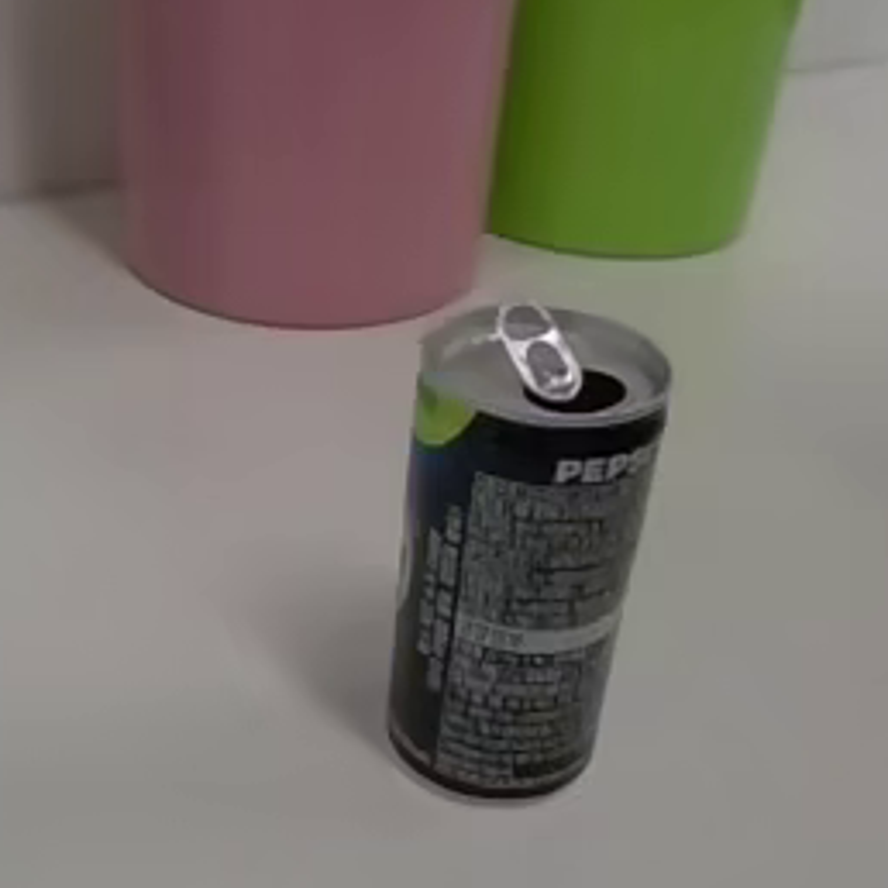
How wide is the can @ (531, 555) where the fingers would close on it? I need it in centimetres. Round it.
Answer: 5 cm.
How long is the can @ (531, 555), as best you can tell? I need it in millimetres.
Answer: 113 mm.
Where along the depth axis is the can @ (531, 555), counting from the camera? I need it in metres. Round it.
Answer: 0.28 m.
